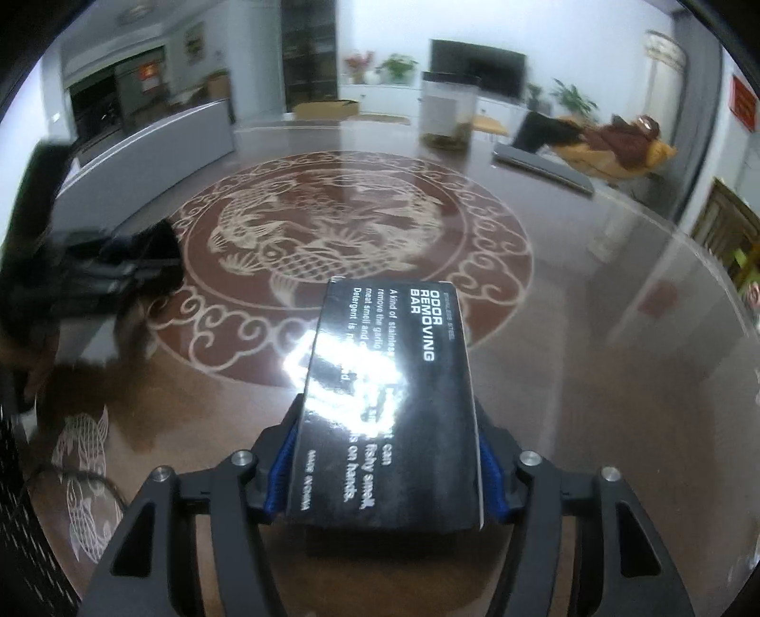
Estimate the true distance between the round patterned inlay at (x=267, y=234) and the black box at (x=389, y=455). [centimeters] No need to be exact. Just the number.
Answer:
20
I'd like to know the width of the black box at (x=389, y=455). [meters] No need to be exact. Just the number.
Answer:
0.06
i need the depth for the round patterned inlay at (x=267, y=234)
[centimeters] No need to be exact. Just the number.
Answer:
22
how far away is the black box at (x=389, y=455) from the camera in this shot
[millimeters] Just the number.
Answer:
82
